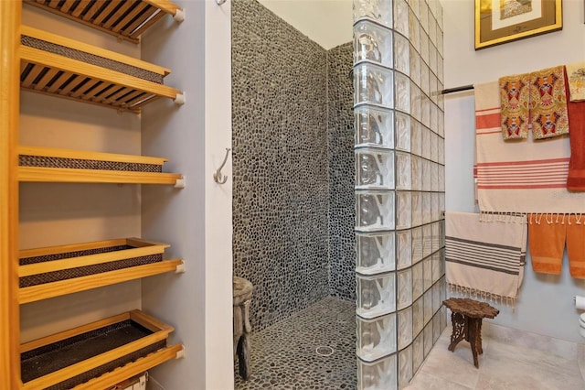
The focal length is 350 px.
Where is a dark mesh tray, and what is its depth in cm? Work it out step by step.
Location: (83, 269)
Opposite edges: (19, 278), (162, 254)
Span in the image = √((162 − 19)² + (278 − 254)²) = 145 px
Physical span ≈ 48.6 cm
Distance from the camera = focal length × physical span ÷ span in the image = 350 × 48.6 ÷ 145 = 117.3 cm
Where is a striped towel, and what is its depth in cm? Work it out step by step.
Location: (485, 255)
Opposite edges: (452, 211), (515, 302)
Span in the image = √((515 − 452)² + (302 − 211)²) = 111 px
Physical span ≈ 65.8 cm
Distance from the camera = focal length × physical span ÷ span in the image = 350 × 65.8 ÷ 111 = 207.5 cm
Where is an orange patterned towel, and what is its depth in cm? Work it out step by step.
Location: (534, 104)
Opposite edges: (504, 138), (564, 70)
Span in the image = √((564 − 504)² + (138 − 70)²) = 91 px
Physical span ≈ 50.2 cm
Distance from the camera = focal length × physical span ÷ span in the image = 350 × 50.2 ÷ 91 = 193.1 cm
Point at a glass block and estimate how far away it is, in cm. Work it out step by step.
Location: (376, 337)
Opposite edges: (363, 359), (390, 314)
Span in the image = √((390 − 363)² + (359 − 314)²) = 52 px
Physical span ≈ 22.5 cm
Distance from the camera = focal length × physical span ÷ span in the image = 350 × 22.5 ÷ 52 = 151.4 cm
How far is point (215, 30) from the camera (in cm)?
136.0
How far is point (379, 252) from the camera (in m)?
1.509
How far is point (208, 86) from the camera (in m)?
1.339
